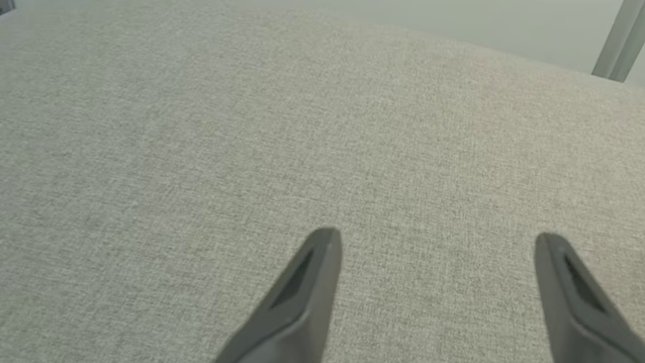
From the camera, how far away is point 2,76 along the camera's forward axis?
1.039 feet

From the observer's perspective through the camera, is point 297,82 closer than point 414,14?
Yes

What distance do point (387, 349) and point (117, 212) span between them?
13.2 centimetres

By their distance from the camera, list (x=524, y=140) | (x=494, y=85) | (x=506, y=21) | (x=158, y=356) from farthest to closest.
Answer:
(x=506, y=21) → (x=494, y=85) → (x=524, y=140) → (x=158, y=356)

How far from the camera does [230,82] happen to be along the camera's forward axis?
1.046ft

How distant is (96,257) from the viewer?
21.2 centimetres

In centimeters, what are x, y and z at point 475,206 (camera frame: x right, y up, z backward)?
(7.9, -1.2, -24.3)

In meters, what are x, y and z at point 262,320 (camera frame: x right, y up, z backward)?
(-0.010, -0.023, -0.081)

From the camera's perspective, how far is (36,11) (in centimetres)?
40.5

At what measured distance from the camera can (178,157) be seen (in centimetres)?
26.0

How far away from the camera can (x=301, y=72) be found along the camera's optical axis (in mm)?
337

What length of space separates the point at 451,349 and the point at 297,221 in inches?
3.59

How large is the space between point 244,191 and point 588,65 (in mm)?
665

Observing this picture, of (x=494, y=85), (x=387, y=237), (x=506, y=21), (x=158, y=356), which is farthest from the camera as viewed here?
(x=506, y=21)

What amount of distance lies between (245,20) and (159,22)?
0.061 metres

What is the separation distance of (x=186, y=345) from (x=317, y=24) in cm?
30.3

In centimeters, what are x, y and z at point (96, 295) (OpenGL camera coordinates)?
(-8.4, -4.3, -19.9)

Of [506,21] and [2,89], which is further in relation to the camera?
[506,21]

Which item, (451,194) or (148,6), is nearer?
(451,194)

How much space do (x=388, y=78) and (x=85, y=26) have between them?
0.695 feet

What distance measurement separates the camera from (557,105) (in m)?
0.342

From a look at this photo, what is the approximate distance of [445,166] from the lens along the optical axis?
266 millimetres

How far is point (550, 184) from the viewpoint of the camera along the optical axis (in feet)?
0.855
